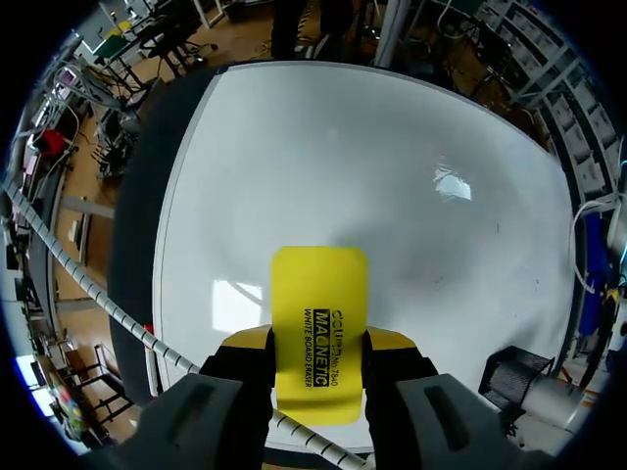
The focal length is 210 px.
Q: Is it the case that pixel (299, 240) lies farther from the camera than the eraser seen at (320, 324)? Format: JSON
A: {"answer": true}
Q: Which of these two is further from the camera: pixel (200, 392), pixel (276, 219)? Format: JSON
A: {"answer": "pixel (276, 219)"}
Q: How far does the camera sit from pixel (356, 230), in millimetres? Format: JSON
A: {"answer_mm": 207}
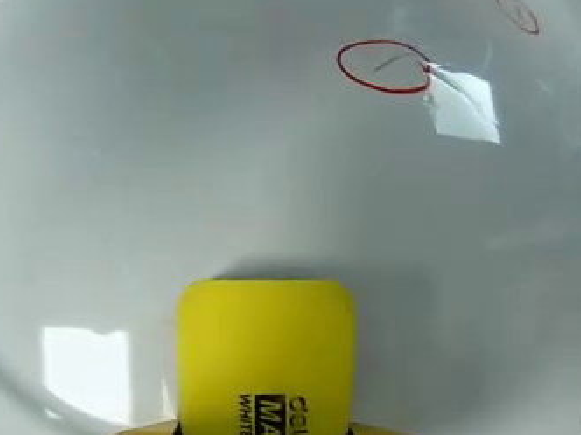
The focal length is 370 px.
Q: Is it the case that pixel (98, 147) lies farther from the camera than pixel (350, 432)? Format: JSON
A: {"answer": true}
Q: Which of these two is further from the camera: pixel (440, 189), the eraser seen at (266, 348)? Format: JSON
A: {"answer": "pixel (440, 189)"}
Q: How far does the camera sit from pixel (434, 175), in millimetres? Format: JSON
A: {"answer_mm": 142}
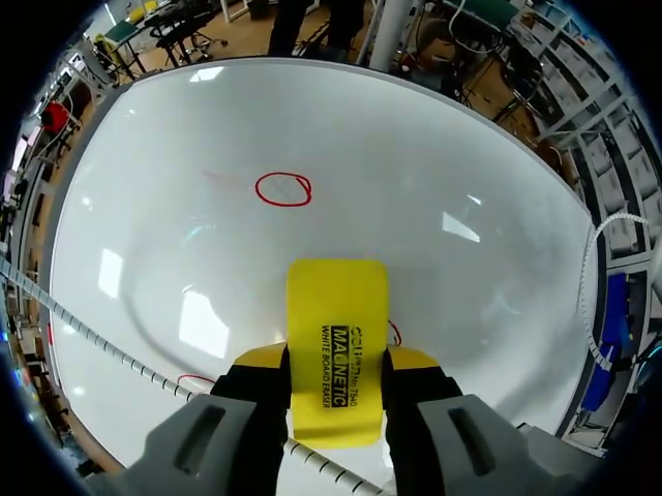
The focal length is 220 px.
Q: Is it the case that the eraser seen at (336, 321) lies farther from the camera than the red circle seen at (281, 188)? Format: JSON
A: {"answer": false}
Q: Which of these two is further from the camera: pixel (465, 101), pixel (502, 164)? Format: JSON
A: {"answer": "pixel (465, 101)"}
Q: How far does the camera sit from pixel (322, 195), in millimetres? Format: JSON
A: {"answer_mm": 137}
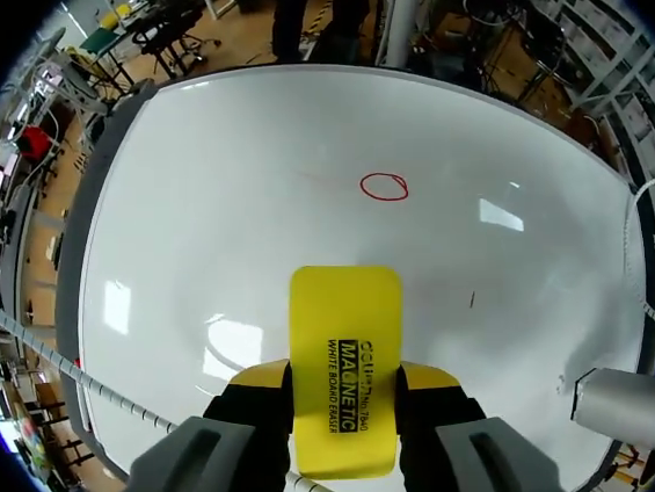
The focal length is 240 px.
Q: Is it the case that pixel (412, 296) lies farther from the camera than the eraser seen at (344, 370)? Format: JSON
A: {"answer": true}
Q: Which of these two is further from the camera: pixel (238, 131), pixel (500, 332)? Format: JSON
A: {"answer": "pixel (238, 131)"}
Q: How far does the camera sit from pixel (539, 327), in millimetres? Format: JSON
A: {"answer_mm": 150}
